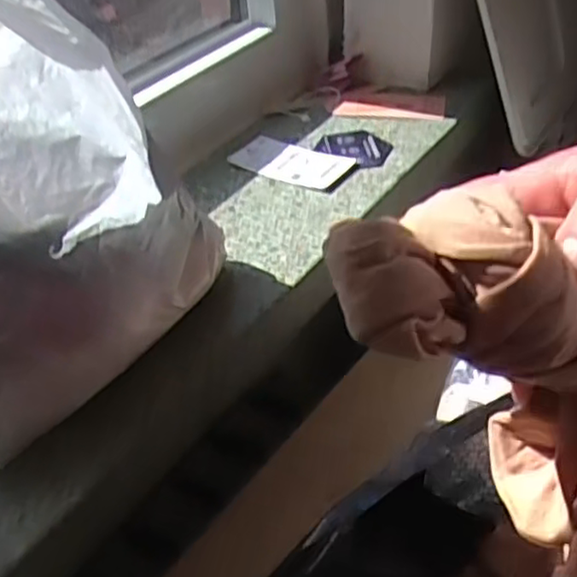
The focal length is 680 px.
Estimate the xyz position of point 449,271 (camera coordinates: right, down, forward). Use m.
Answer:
(0.045, -0.005, 0.188)

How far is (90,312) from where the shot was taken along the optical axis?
341mm

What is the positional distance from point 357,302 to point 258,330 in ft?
0.860

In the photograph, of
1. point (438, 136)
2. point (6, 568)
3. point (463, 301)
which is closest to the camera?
point (463, 301)

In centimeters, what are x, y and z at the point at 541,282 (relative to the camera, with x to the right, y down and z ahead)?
(6.6, -0.2, 17.5)

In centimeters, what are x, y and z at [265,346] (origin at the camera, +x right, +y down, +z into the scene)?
(-1.4, 3.7, 43.6)

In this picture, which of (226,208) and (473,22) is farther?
(473,22)

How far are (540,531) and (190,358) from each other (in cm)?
23.5

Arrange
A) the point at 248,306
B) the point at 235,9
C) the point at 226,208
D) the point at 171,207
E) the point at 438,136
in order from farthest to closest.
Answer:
the point at 235,9
the point at 438,136
the point at 226,208
the point at 248,306
the point at 171,207

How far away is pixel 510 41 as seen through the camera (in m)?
1.106

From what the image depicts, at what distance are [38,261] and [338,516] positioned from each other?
0.183 metres

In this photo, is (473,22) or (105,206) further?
(473,22)

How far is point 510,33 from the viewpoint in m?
1.084

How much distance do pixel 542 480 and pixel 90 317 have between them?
222 millimetres

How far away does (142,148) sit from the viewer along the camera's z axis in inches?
14.64

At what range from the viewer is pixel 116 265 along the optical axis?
34.8cm

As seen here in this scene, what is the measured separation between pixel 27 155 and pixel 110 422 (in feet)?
0.454

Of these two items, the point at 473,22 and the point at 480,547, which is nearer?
the point at 480,547

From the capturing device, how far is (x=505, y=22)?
1.055 m

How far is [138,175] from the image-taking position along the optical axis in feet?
1.150

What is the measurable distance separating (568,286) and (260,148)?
46.6 cm

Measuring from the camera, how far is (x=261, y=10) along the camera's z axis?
0.681 m

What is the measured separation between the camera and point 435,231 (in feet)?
0.607
